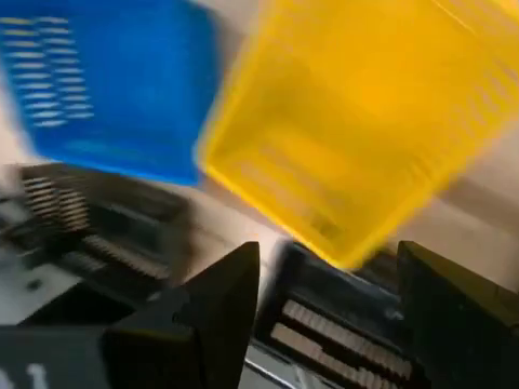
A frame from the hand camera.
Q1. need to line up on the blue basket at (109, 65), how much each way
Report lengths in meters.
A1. 0.152 meters left, 0.057 meters up

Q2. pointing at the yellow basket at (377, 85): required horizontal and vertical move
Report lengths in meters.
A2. 0.037 meters right, 0.045 meters up

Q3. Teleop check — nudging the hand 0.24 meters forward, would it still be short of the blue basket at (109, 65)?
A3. nope

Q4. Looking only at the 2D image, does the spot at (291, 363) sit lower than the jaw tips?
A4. yep

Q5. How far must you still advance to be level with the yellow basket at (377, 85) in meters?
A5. 0.120 meters

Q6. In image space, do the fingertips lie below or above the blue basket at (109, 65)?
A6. below

